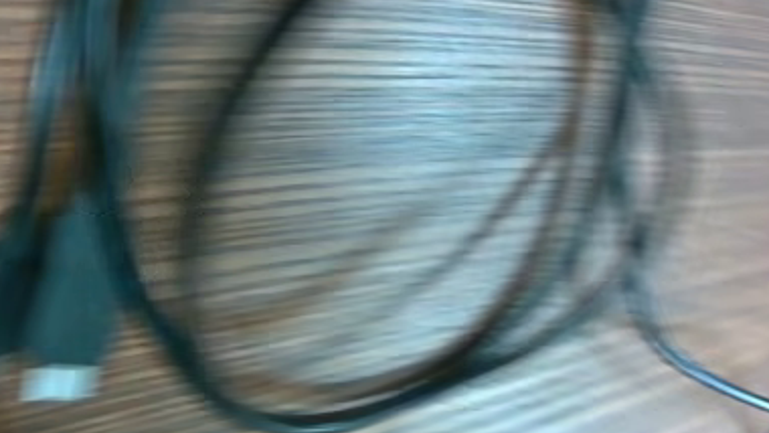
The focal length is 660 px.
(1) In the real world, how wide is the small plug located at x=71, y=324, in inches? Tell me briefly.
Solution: I'd estimate 0.5 in.
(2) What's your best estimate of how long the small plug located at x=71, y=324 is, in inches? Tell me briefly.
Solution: About 1.1 in.
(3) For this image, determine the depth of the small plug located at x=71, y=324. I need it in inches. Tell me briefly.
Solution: Approximately 3.8 in.
